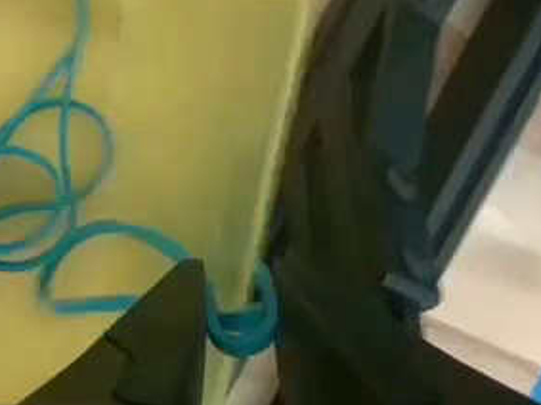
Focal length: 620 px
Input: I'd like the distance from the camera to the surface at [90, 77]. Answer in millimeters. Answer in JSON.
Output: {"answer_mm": 150}
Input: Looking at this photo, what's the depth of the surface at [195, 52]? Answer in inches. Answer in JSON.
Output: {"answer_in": 6.3}
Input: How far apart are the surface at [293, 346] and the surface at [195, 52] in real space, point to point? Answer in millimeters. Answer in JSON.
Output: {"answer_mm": 92}
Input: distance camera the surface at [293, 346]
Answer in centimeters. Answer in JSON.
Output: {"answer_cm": 9.4}
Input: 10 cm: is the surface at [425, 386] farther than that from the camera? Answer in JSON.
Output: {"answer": false}
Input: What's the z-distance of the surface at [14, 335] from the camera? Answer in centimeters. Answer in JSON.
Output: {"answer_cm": 16.0}
